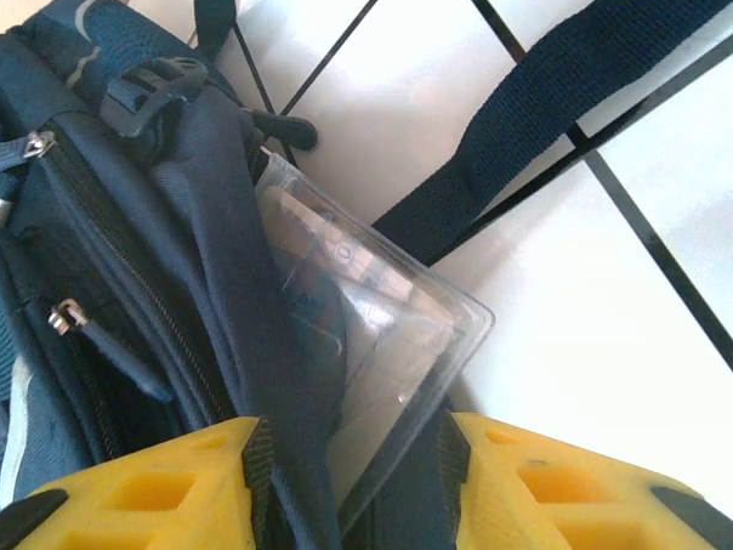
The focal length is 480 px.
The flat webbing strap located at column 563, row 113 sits 0.097m from the gripper's fingertips.
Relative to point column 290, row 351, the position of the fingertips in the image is lower.
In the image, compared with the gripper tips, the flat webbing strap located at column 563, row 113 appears higher.
